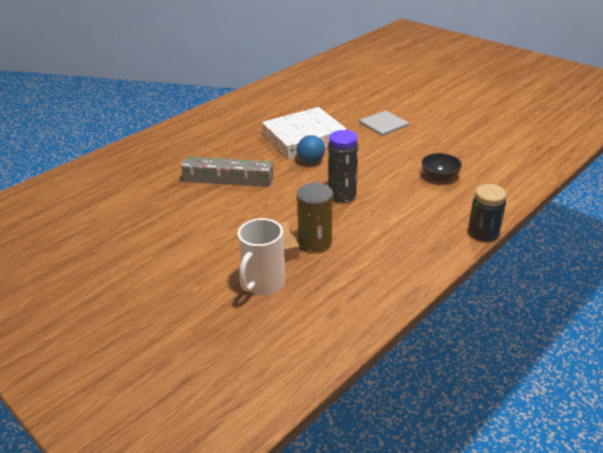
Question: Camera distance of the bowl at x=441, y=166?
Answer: 1.39 meters

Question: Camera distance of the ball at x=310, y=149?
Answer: 1.38 meters

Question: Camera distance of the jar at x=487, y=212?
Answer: 1.13 meters

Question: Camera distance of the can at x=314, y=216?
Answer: 1.11 meters

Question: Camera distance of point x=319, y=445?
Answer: 1.83 meters

